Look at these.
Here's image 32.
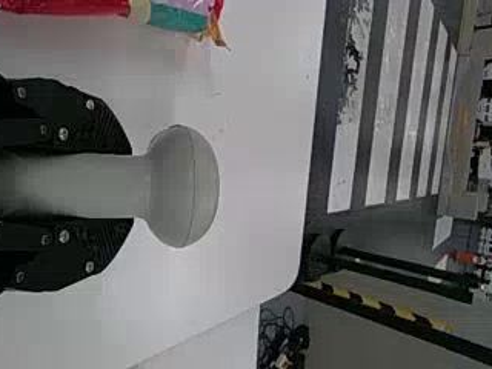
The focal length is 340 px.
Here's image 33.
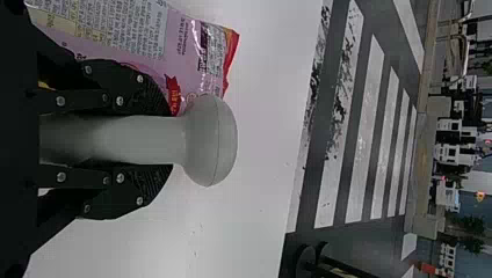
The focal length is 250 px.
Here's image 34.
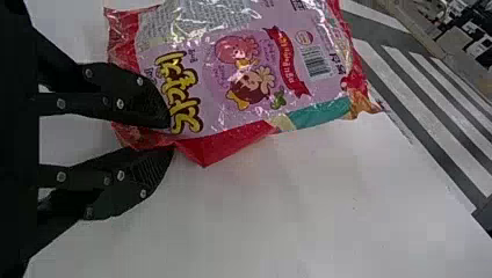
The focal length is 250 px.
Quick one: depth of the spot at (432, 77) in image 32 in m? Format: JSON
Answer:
{"result_m": 4.22}
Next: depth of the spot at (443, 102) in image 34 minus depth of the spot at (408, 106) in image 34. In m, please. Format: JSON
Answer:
{"result_m": 0.68}
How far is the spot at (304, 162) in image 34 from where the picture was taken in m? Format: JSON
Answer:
{"result_m": 0.27}
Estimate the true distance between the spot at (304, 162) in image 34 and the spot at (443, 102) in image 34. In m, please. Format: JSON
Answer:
{"result_m": 4.03}
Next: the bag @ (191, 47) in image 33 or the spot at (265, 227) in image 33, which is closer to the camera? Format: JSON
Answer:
{"result": "bag @ (191, 47) in image 33"}
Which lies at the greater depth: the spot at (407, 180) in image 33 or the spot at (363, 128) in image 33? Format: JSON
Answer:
{"result": "spot at (407, 180) in image 33"}
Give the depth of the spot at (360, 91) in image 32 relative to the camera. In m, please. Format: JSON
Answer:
{"result_m": 2.53}
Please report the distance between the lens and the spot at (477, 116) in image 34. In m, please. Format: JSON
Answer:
{"result_m": 3.69}
